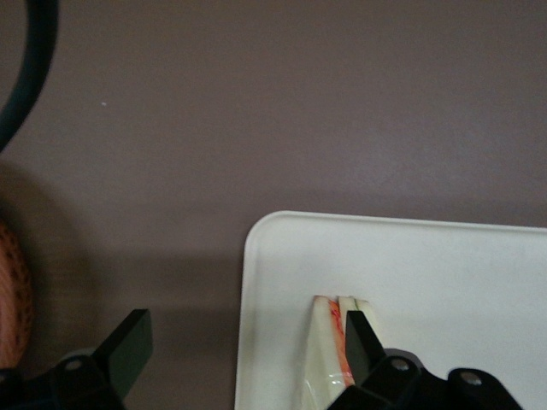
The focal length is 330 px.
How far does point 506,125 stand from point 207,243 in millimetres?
273

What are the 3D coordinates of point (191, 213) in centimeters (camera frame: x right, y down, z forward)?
(-7.3, 0.3, 29.0)

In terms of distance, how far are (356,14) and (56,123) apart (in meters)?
0.282

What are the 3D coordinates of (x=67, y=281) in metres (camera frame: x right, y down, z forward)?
(-0.186, 0.064, 0.295)

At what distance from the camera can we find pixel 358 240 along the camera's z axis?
28.0 cm

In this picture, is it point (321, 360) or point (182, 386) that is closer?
point (321, 360)

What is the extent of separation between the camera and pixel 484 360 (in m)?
0.275

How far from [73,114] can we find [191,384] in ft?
0.863

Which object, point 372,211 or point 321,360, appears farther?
point 372,211

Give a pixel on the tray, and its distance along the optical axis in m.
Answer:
(428, 272), 0.277 m

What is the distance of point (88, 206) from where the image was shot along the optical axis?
0.966 feet

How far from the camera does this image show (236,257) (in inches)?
11.33

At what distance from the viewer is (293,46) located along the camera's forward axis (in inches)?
11.25

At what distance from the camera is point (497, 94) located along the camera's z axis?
27.7cm

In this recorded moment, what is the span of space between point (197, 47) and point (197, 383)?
29.5cm

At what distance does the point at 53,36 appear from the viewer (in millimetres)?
297

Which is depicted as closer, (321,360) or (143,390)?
(321,360)

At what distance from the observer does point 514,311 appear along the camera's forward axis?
0.274 metres

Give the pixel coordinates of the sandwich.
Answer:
[327,350]
